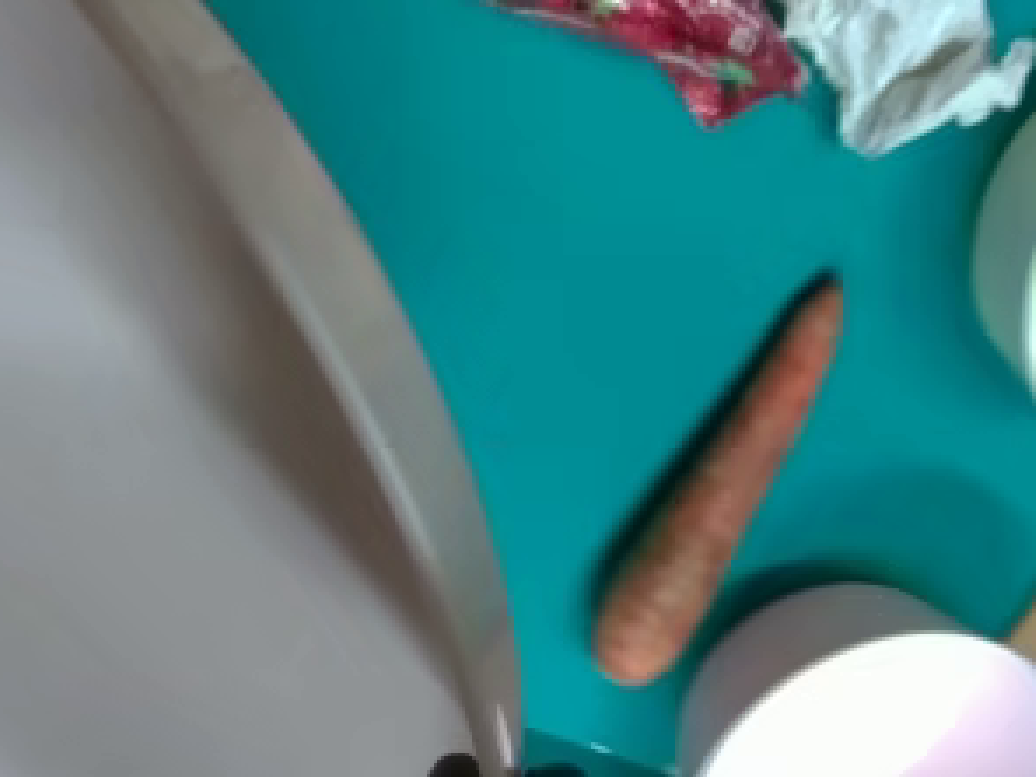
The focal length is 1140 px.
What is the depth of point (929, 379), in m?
0.34
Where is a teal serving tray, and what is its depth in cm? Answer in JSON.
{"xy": [603, 236], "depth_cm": 30.0}
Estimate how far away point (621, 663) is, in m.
0.32
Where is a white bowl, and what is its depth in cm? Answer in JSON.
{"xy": [876, 722], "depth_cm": 38.4}
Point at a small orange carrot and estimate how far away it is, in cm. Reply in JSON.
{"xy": [673, 568], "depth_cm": 31.6}
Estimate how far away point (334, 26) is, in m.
0.26
